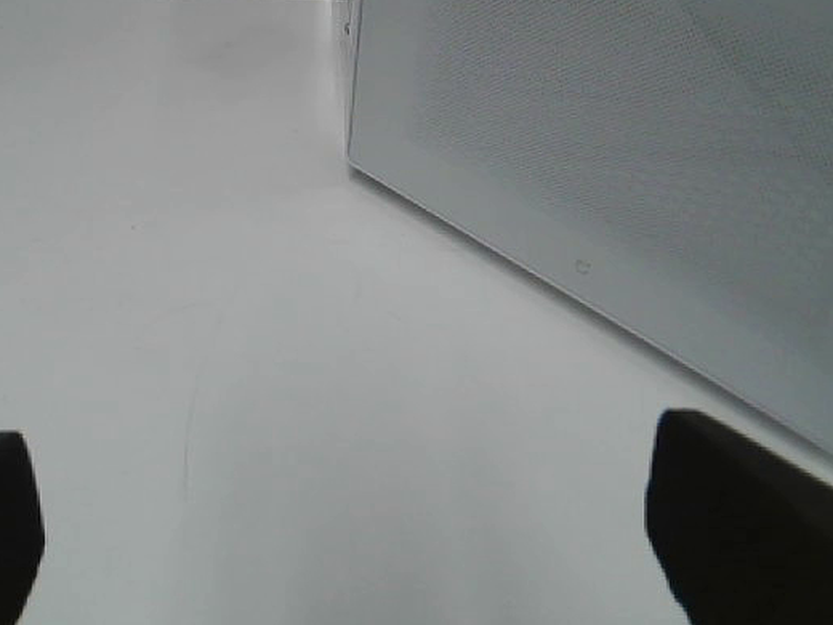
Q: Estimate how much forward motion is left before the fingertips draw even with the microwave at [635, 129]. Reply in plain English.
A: The axial distance from the jaws to the microwave at [635, 129] is 0.263 m.
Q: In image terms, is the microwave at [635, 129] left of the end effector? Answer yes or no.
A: No
